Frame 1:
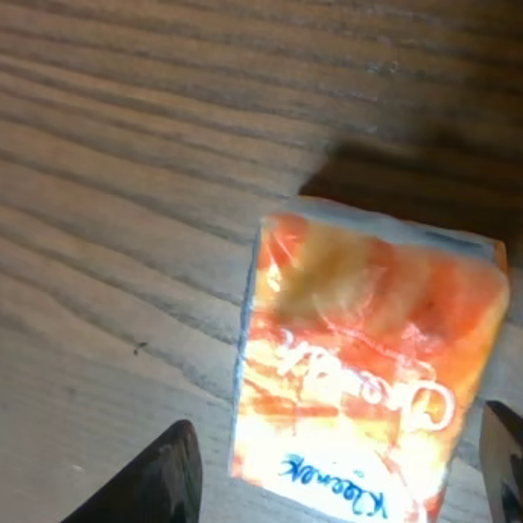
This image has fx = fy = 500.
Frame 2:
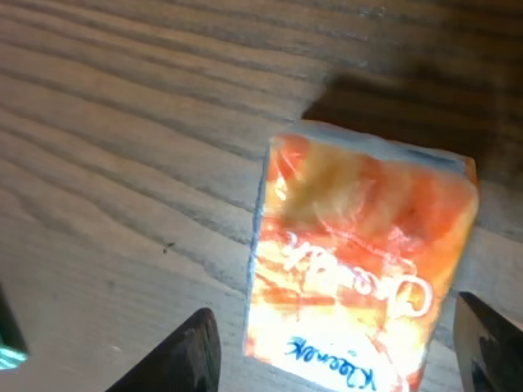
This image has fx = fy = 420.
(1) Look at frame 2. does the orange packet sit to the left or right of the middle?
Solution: Right.
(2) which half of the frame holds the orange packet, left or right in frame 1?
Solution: Right.
